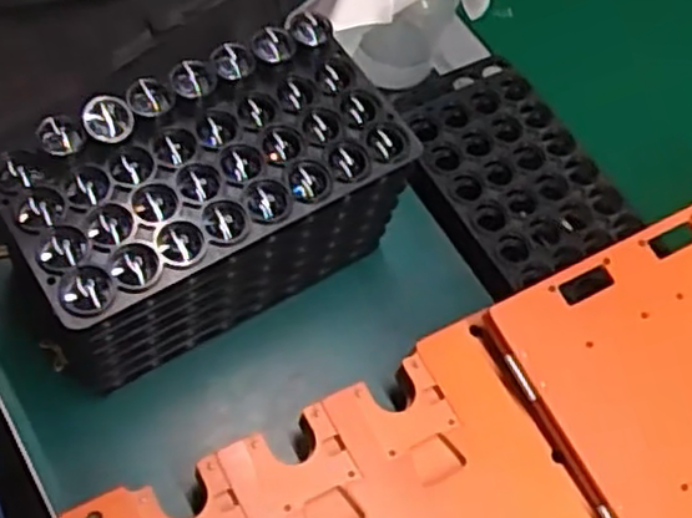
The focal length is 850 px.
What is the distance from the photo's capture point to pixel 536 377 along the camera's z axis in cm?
44.4

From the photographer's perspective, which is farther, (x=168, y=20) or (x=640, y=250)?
(x=168, y=20)

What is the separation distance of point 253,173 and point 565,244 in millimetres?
202

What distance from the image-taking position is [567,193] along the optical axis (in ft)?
1.746

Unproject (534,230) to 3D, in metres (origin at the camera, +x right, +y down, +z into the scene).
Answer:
(0.111, -0.017, 0.516)

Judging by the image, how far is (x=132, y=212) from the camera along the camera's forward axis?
0.388 meters

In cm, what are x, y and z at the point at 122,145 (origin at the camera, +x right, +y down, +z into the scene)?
(-10.5, -5.4, 39.5)

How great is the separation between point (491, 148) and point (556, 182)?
4.4cm

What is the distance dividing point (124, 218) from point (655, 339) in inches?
10.97

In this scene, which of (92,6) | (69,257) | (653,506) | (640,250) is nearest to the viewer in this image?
(69,257)

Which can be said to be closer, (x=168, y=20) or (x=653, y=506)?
(x=653, y=506)

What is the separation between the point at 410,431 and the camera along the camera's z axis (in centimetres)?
43.8

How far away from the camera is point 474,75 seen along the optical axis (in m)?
0.565

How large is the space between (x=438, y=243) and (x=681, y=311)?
0.138 m

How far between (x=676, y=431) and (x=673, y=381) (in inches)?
1.01

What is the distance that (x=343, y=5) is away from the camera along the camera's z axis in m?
0.485

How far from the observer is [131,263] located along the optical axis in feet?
1.235

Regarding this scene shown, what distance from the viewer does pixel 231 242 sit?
0.390 m

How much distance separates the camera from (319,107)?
0.433 metres

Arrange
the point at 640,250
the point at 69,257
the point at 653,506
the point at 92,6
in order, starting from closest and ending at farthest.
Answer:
the point at 69,257
the point at 653,506
the point at 640,250
the point at 92,6

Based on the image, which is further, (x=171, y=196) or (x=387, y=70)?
(x=387, y=70)

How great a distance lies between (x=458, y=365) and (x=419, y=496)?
7.2cm

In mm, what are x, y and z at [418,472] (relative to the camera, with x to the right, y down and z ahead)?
(36, 107, 430)
